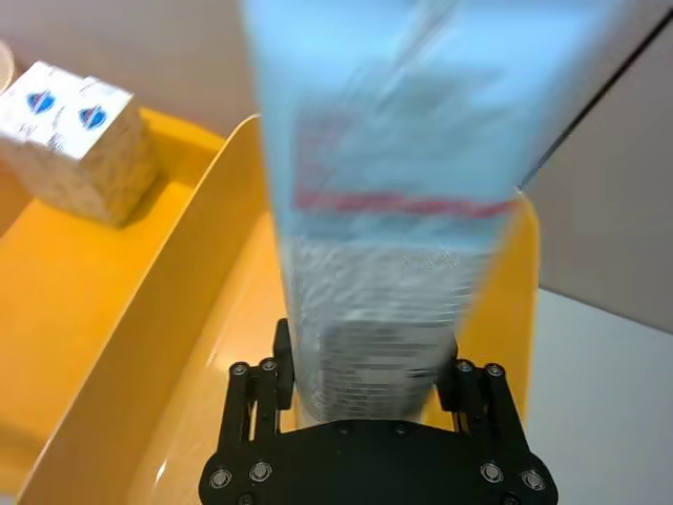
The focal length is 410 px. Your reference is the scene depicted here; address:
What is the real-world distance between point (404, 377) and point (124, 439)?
195 mm

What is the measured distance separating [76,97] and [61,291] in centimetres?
14.7

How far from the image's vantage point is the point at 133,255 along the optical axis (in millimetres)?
335

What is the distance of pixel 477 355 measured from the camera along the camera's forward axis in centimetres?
27.2

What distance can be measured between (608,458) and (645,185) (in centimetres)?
22.3

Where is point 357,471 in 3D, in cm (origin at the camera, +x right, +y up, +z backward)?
(0.5, -5.6, -10.5)

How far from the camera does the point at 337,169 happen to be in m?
0.07

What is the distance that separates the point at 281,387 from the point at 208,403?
176mm

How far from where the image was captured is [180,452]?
0.28 meters

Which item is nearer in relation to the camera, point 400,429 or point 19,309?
point 400,429

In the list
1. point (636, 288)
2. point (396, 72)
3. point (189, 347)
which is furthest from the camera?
point (636, 288)

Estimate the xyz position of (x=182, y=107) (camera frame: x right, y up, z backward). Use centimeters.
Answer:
(-12.2, 11.3, -32.1)

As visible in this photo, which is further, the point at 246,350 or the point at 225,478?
the point at 246,350

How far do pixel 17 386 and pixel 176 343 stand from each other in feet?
0.42

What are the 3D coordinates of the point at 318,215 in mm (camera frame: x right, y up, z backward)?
(-4, 7, -78)

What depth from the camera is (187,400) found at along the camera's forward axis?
0.29m

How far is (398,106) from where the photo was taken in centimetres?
6.5

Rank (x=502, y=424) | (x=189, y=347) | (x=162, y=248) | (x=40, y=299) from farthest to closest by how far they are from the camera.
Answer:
(x=40, y=299)
(x=189, y=347)
(x=162, y=248)
(x=502, y=424)

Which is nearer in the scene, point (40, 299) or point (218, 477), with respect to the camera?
point (218, 477)

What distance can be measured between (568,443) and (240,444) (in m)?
0.32

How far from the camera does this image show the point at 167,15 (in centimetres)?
25.2

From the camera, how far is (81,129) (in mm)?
259

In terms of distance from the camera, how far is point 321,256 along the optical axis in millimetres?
84
